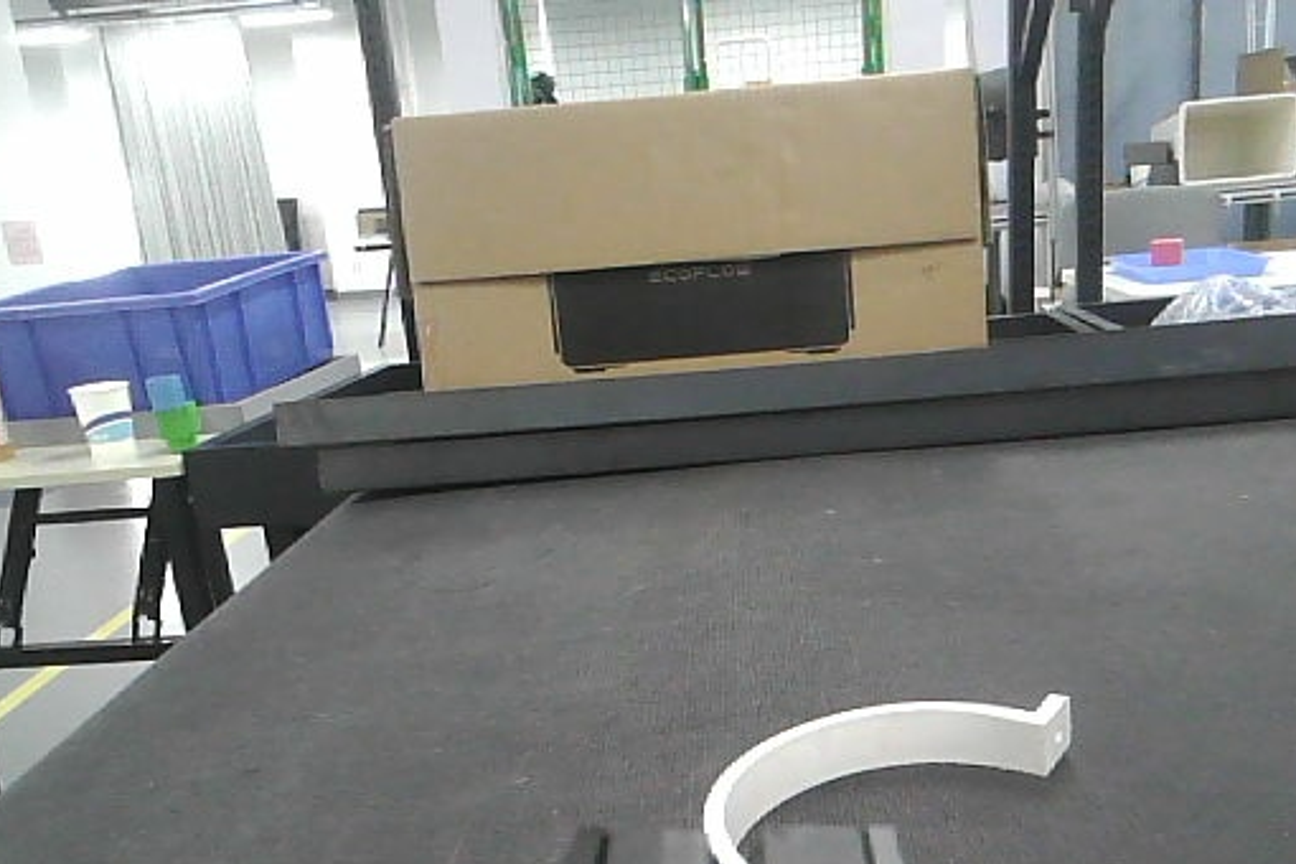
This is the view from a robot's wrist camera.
Q: Is the cardboard box seen at (781,222)'s width bigger than 400 millimetres? Answer yes or no.
A: No.
Q: What does the cardboard box seen at (781,222) measure lengthwise? A rough figure will do.
A: ~464 millimetres.
Q: Range to the curved white PVC pipe? A rough figure will do.
A: ~504 millimetres.
Q: For the blue bin seen at (235,324) and the cardboard box seen at (781,222), whose distance to the camera is larger?
A: The blue bin.
